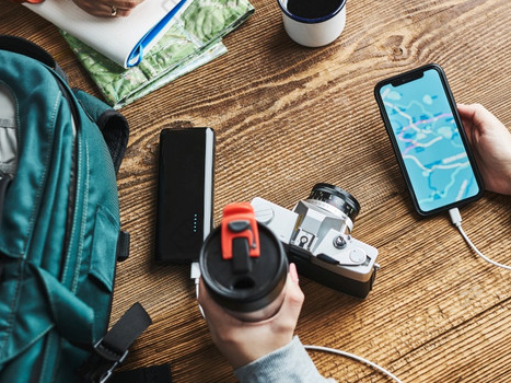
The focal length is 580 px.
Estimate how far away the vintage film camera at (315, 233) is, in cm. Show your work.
Edges: (251, 201), (366, 296)
True size parallel to the image plane ≈ 19.0 cm
Size in pixels = √((366 − 251)² + (296 − 201)²) = 149 px
Distance from the camera = focal length × true size ÷ size in pixels = 580 × 19.0 ÷ 149 = 74.0 cm
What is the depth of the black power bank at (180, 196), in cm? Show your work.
Edges: (188, 127), (183, 265)
True size parallel to the image plane ≈ 19.3 cm
Size in pixels = √((188 − 183)² + (265 − 127)²) = 138 px
Distance from the camera = focal length × true size ÷ size in pixels = 580 × 19.3 ÷ 138 = 81.1 cm
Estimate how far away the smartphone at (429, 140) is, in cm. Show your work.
Edges: (405, 72), (453, 208)
True size parallel to the image plane ≈ 20.3 cm
Size in pixels = √((453 − 405)² + (208 − 72)²) = 144 px
Distance from the camera = focal length × true size ÷ size in pixels = 580 × 20.3 ÷ 144 = 81.8 cm
